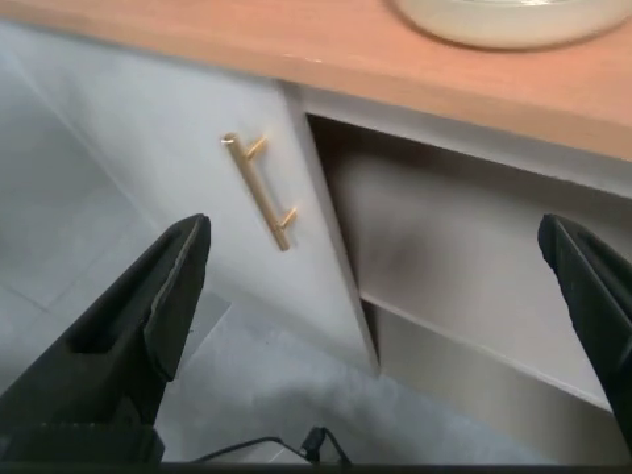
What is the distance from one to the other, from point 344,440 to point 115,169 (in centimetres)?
64.2

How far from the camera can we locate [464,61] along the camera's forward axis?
20.3cm

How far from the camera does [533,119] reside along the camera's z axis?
0.18m

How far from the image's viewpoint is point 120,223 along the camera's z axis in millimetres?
743

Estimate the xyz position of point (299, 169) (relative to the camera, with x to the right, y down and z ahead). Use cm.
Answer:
(-1.3, -5.7, 36.3)

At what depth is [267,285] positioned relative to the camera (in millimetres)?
692

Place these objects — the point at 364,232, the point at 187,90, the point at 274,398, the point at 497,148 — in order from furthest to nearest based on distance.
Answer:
1. the point at 274,398
2. the point at 364,232
3. the point at 187,90
4. the point at 497,148

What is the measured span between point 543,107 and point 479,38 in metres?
0.05

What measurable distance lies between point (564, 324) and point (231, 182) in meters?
0.40

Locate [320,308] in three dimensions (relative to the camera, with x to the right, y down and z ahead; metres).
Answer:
(0.007, 0.105, 0.632)

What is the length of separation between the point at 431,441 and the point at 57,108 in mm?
818

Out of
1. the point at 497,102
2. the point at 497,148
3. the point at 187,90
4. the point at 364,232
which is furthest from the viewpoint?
the point at 364,232

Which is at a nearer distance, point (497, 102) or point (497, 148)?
point (497, 102)

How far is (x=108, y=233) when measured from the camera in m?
0.73

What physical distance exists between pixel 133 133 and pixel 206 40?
11.26 inches

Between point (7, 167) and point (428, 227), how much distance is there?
550 millimetres

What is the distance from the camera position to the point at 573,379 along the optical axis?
425mm

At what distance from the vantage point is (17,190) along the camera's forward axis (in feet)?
1.96

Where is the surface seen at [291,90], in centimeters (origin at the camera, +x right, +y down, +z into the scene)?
(-1.7, -10.3, 30.4)

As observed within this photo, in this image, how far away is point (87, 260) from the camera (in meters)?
0.72

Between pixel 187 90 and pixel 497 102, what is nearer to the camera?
pixel 497 102

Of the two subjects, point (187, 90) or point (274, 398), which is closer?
point (187, 90)

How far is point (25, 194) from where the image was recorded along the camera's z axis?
60.8cm
